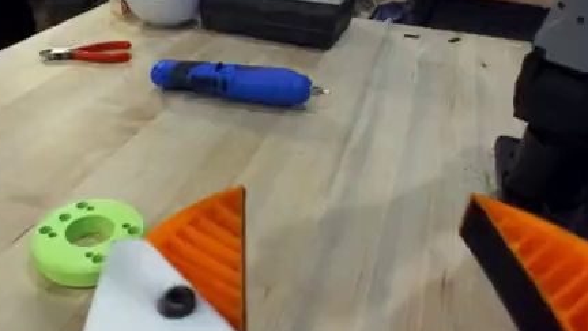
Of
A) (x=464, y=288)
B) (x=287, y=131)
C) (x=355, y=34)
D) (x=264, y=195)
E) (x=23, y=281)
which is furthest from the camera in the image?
(x=355, y=34)

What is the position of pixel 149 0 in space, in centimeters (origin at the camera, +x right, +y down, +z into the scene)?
(-23.7, -27.0, 79.8)

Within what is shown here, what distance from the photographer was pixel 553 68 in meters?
0.420

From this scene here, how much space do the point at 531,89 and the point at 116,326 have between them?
0.403 m

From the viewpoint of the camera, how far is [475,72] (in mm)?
770

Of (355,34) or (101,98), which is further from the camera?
(355,34)

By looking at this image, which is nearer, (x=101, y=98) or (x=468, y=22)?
(x=101, y=98)

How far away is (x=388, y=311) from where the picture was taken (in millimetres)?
369

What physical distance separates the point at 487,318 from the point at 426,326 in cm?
4.8

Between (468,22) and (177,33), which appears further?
(468,22)

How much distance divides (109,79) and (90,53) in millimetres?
80

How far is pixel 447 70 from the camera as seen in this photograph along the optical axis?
0.772 meters

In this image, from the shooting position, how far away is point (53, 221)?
0.381 m

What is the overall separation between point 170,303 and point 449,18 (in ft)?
5.820

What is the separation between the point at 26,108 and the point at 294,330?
0.438 m

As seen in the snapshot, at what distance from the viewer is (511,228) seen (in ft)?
0.619

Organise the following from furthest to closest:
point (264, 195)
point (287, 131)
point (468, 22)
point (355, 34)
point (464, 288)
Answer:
point (468, 22) > point (355, 34) > point (287, 131) > point (264, 195) > point (464, 288)

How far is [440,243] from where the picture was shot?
0.440 m

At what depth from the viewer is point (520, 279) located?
7.62 inches

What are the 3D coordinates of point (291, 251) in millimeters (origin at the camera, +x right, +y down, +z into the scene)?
(-2, 71, 411)

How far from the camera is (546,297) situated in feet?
0.567

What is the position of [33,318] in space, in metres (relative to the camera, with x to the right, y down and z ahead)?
(-0.182, 0.106, 0.325)

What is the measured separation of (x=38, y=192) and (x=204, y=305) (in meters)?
0.378
